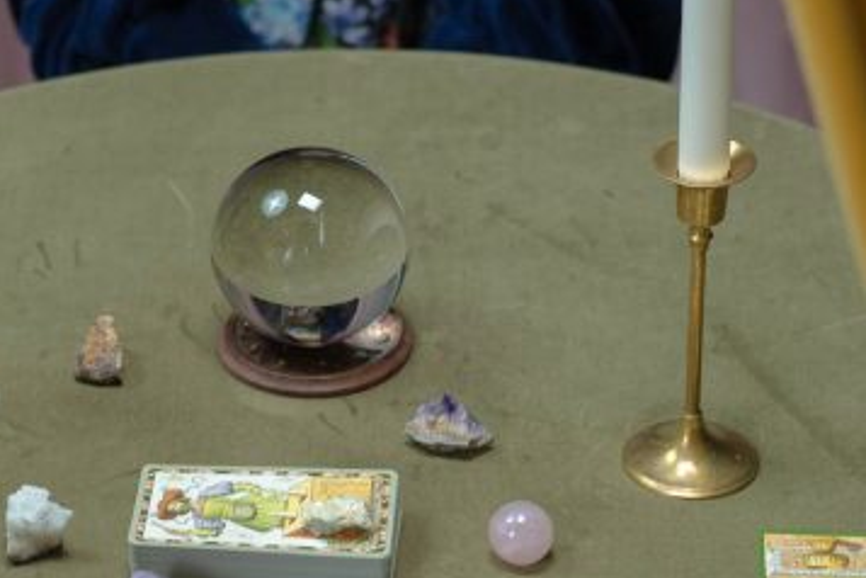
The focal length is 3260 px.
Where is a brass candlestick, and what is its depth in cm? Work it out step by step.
Position in the image: (690, 435)
Opposite edges: (687, 499), (731, 144)
Size in the image = √((731 - 687)² + (499 - 144)²) = 358 px
True size ≈ 17.0 cm
Depth = focal length × true size / size in the image = 3260 × 17.0 / 358 = 154.8 cm
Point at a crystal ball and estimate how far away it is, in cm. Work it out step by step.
Position in the image: (309, 246)
Opposite edges: (275, 154), (343, 338)
Size in the image = √((343 - 275)² + (338 - 154)²) = 196 px
True size ≈ 9.6 cm
Depth = focal length × true size / size in the image = 3260 × 9.6 / 196 = 159.7 cm
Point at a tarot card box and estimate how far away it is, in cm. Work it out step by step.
Position in the image: (268, 528)
Opposite edges: (132, 520), (396, 533)
Size in the image = √((396 - 132)² + (533 - 520)²) = 264 px
True size ≈ 12.2 cm
Depth = focal length × true size / size in the image = 3260 × 12.2 / 264 = 150.7 cm
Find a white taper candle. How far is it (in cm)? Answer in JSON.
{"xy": [707, 42], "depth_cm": 146.2}
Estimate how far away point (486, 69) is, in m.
1.92
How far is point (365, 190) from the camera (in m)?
1.60
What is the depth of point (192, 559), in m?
1.50
